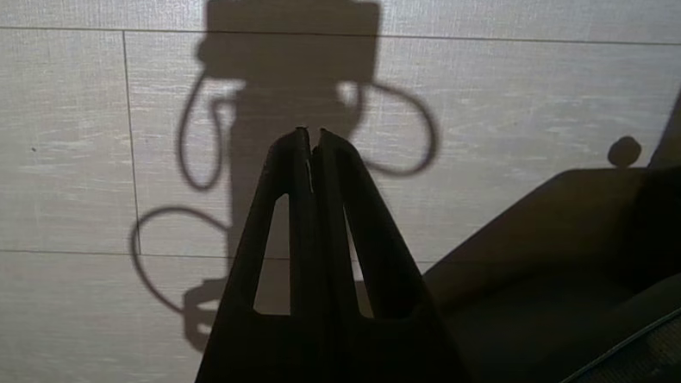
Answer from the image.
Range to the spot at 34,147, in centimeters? 42.6 cm
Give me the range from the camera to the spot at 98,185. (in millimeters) 446 mm
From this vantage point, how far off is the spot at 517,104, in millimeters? 460 mm
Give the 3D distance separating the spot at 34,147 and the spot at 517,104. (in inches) 15.3 in
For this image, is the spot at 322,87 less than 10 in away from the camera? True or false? False
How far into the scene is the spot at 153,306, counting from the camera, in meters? 0.504 m
